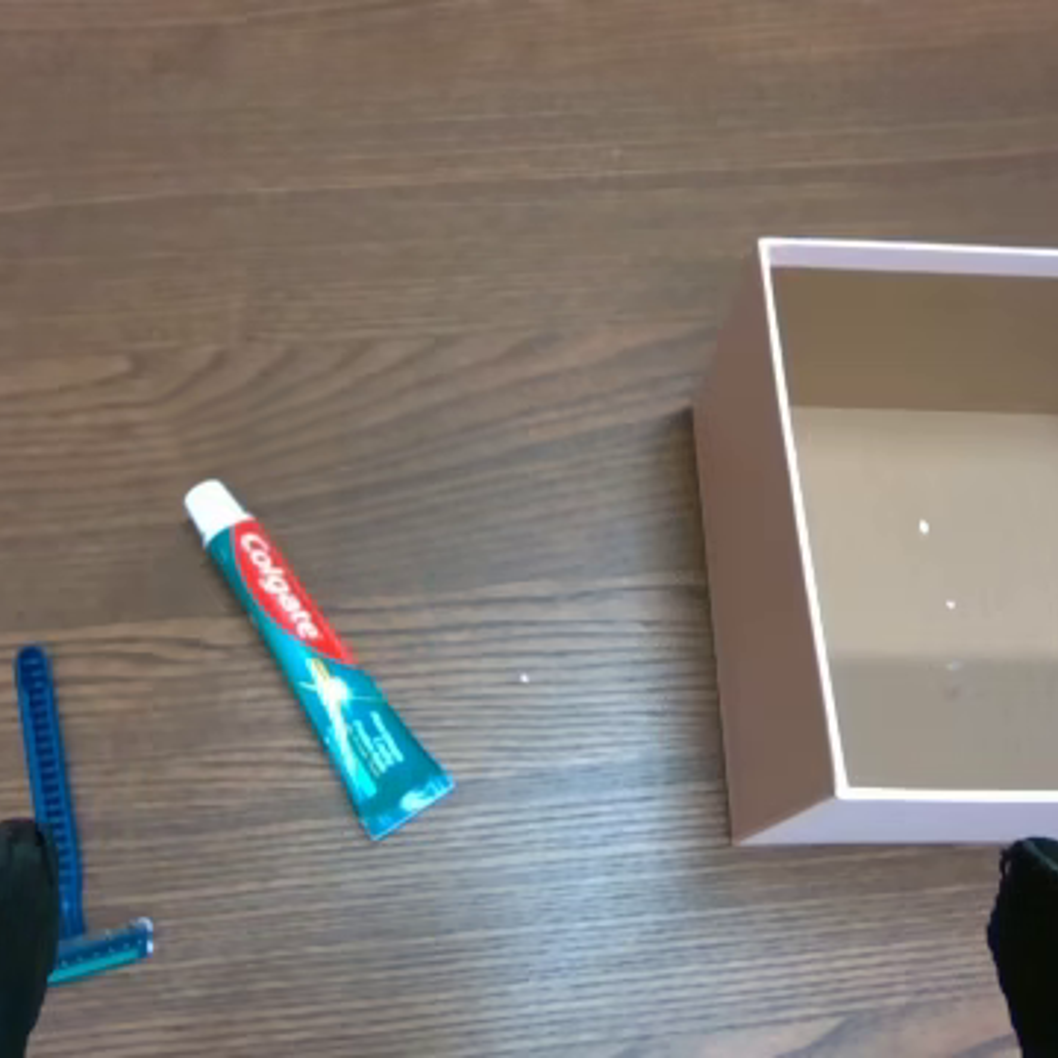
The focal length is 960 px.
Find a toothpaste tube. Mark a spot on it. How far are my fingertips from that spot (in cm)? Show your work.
Where the fingertips would meet: pixel (522, 870), depth ≈ 9.5 cm
Toothpaste tube: pixel (395, 780), depth ≈ 32.4 cm
Forward = object depth - fingertip depth = 32.4 - 9.5 = 22.9 cm
Right of the fingertips ≈ -4.6 cm
Down from the fingertips ≈ 5.1 cm
Straight-line distance = √(forward² + right² + down²) = √(22.9² + (-4.6)² + 5.1²) = 23.9 cm
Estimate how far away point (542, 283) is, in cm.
43.5
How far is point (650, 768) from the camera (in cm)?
34.3
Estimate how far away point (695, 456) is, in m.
0.401
